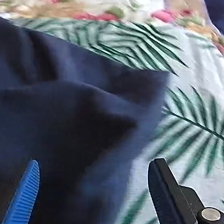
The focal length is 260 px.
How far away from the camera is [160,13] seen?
2.423 feet

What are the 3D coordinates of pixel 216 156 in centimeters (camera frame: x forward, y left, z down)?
(16.4, -7.0, 3.0)

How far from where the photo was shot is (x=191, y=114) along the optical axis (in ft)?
0.601

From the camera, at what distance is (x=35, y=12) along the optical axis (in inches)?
26.70

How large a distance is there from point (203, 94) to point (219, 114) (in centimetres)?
2.1

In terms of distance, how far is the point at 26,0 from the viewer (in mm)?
719

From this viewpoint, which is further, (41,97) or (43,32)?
(43,32)

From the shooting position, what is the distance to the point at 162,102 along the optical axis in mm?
177

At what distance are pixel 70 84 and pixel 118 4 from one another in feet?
2.156

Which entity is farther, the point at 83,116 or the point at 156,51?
the point at 156,51

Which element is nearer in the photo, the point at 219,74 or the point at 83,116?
the point at 83,116

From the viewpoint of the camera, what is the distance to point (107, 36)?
22.4cm

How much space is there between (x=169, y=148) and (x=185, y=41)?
0.113m

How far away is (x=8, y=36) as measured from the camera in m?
0.206

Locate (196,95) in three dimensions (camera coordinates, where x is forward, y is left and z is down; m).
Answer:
(0.194, -0.065, -0.012)

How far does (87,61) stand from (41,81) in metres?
0.038

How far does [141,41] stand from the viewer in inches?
8.84
